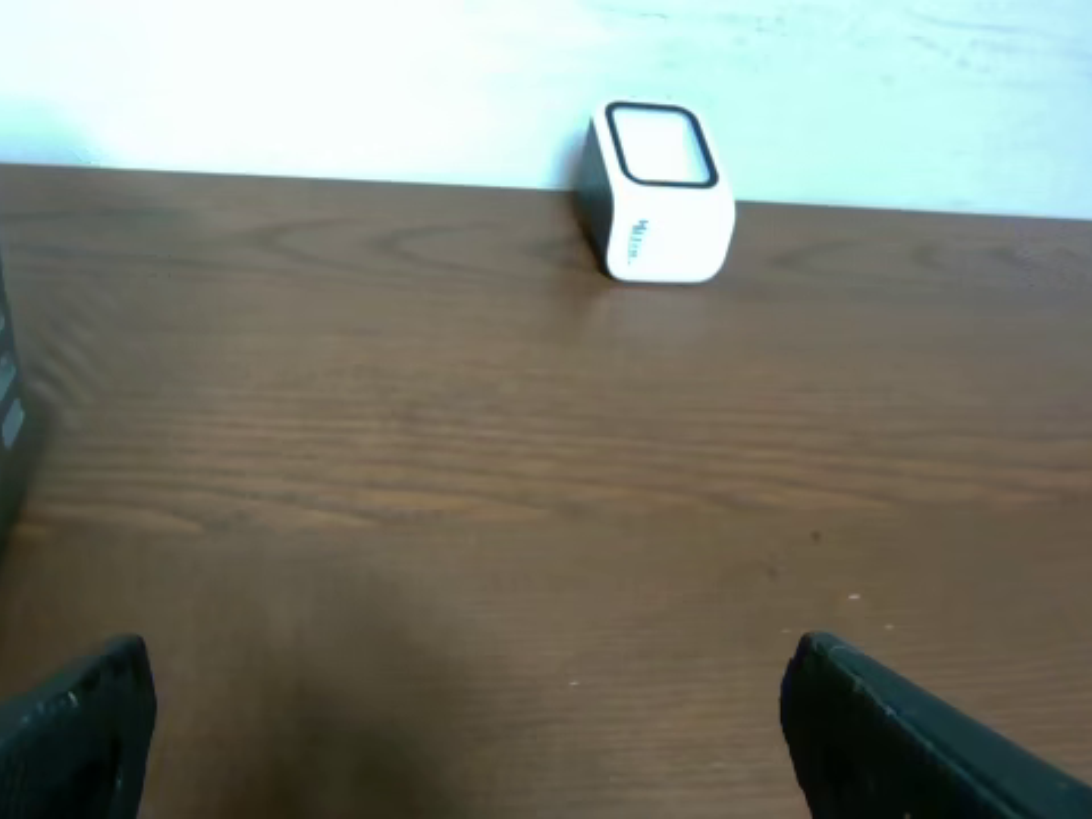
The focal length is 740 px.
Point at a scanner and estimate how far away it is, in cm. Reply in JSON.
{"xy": [660, 194], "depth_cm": 48.4}
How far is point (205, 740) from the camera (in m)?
0.255
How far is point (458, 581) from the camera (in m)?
0.317
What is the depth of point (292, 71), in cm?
53.1
